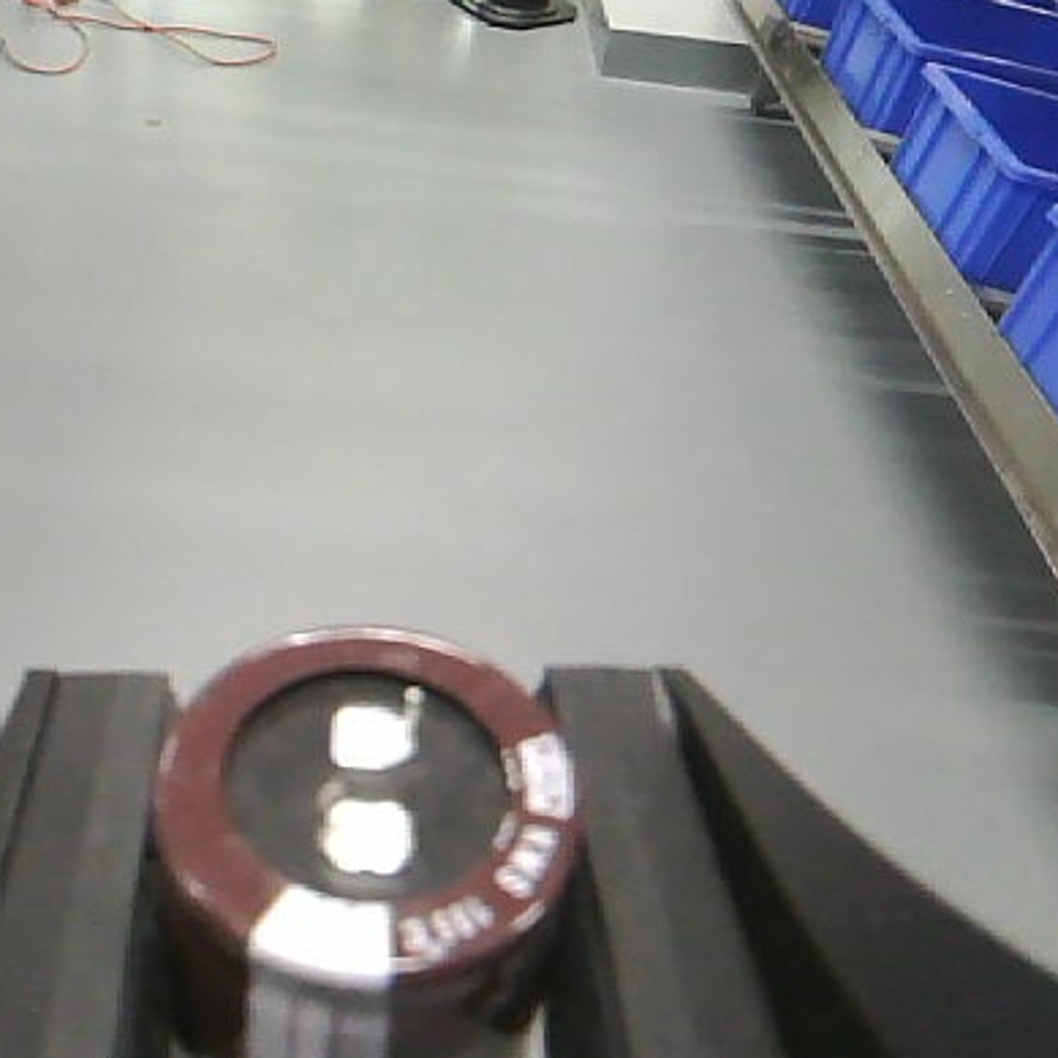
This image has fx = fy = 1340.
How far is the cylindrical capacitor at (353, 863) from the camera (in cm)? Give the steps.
Actual size ≈ 2.9 cm
Edges: (164, 863), (572, 863)
Size in the image = 572 − 164 = 408 px
Depth = focal length × actual size / size in the image = 1340 × 2.9 / 408 = 9.5 cm
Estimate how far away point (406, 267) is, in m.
2.287
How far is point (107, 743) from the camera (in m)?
0.112
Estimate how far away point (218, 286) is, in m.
2.173
